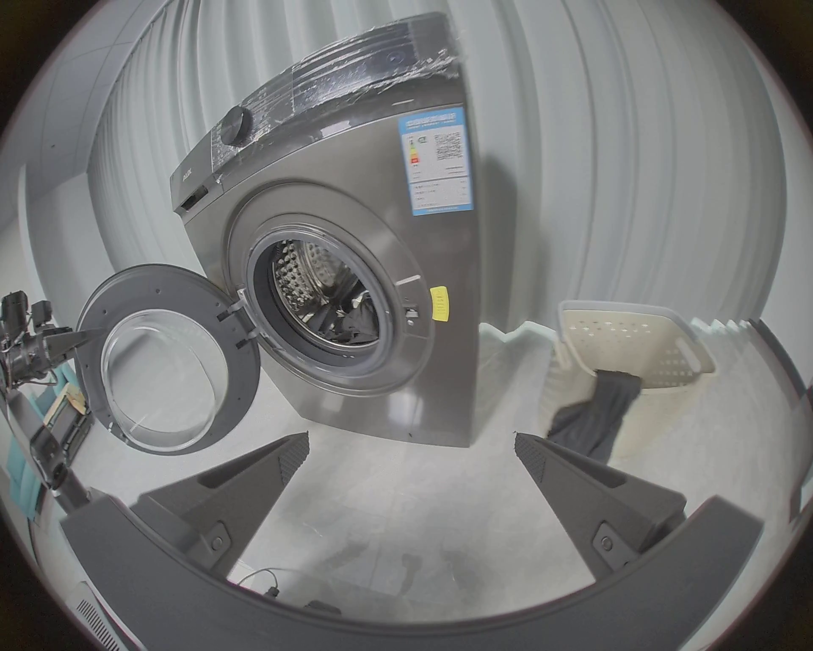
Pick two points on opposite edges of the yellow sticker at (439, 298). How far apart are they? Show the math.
Real span ≈ 5.1 cm
Opposite edges: (438, 286), (441, 321)
Span in pixels = √((441 − 438)² + (321 − 286)²) = 35 px
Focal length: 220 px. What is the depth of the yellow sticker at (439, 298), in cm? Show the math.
Depth = focal length × real span ÷ span in pixels = 220 × 5.1 ÷ 35 = 32.1 cm
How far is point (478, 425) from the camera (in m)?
0.63
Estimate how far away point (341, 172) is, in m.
0.23
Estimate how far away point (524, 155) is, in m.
0.53
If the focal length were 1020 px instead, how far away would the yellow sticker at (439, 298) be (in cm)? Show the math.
Depth = focal length × real span ÷ span in pixels = 1020 × 5.1 ÷ 35 = 148.6 cm
